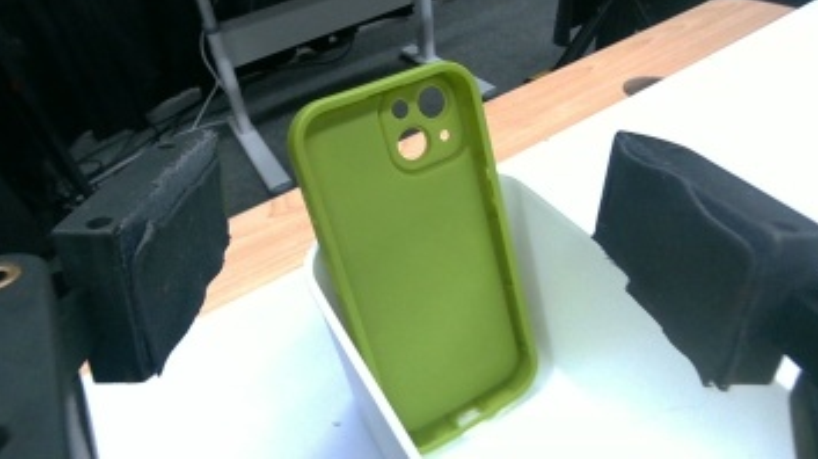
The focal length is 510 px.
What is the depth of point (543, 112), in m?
0.451
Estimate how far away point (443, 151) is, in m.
0.204
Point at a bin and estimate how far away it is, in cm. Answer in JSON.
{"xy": [568, 367], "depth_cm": 22.2}
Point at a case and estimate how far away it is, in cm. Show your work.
Location: (420, 251)
Edge pixels: (334, 287), (509, 230)
Apparent size = sqrt((509 - 334)^2 + (287 - 230)^2) = 184 px
Real size: about 7.7 cm
Depth = focal length * real size / apparent size = 510 * 7.7 / 184 = 21.3 cm
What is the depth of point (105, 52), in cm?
172.1
